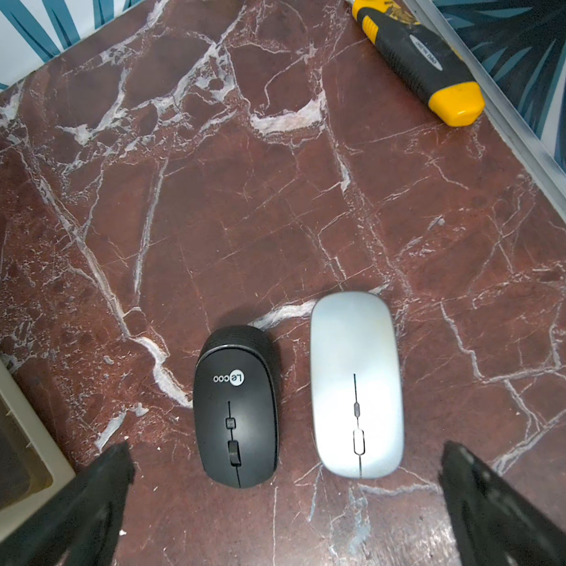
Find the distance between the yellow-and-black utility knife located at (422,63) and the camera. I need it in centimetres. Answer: 23.6 centimetres
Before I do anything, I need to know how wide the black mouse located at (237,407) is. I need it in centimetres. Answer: 5.7 centimetres
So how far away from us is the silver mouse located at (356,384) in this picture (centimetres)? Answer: 20.0 centimetres
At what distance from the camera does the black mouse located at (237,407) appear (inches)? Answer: 8.1 inches
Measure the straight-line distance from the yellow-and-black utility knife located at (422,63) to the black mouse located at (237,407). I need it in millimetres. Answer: 264 millimetres
